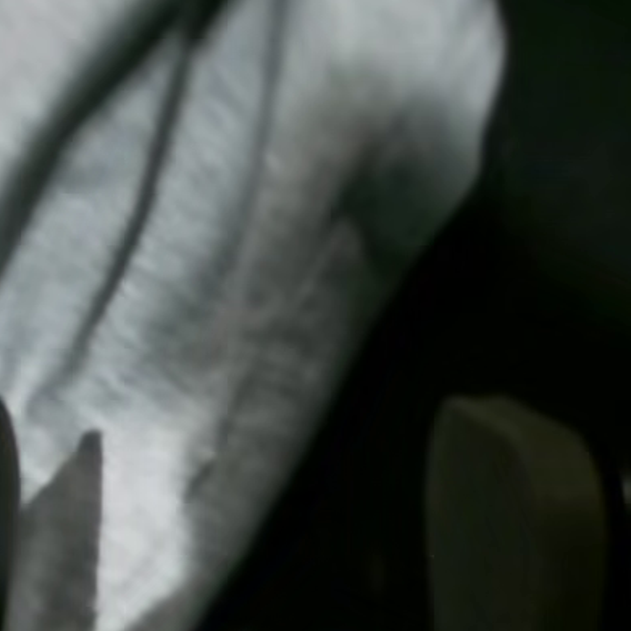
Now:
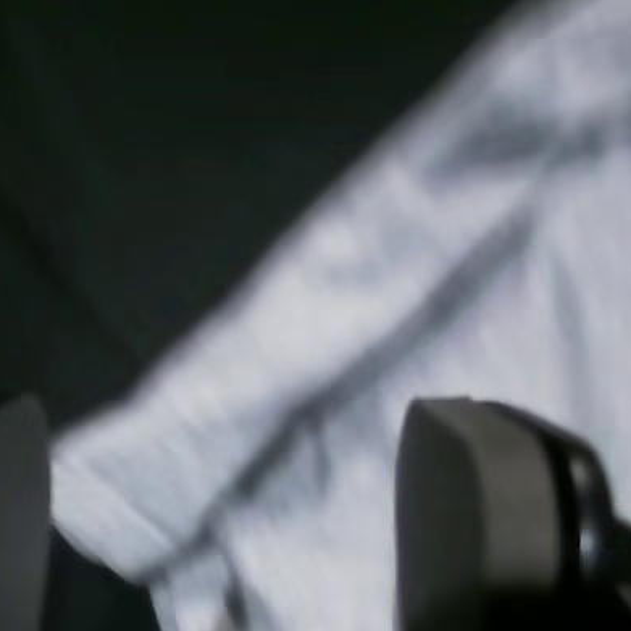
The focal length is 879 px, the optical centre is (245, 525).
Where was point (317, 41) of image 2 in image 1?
out of view
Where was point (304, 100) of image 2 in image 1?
out of view
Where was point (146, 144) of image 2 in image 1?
out of view
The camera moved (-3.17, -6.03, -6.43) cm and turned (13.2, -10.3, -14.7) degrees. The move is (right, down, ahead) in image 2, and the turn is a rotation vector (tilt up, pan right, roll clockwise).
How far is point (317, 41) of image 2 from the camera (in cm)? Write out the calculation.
In image 1: out of view, so can't triangulate
Estimated depth ≈ 33.6 cm
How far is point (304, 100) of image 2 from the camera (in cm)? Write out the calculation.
In image 1: out of view, so can't triangulate
Estimated depth ≈ 33.0 cm
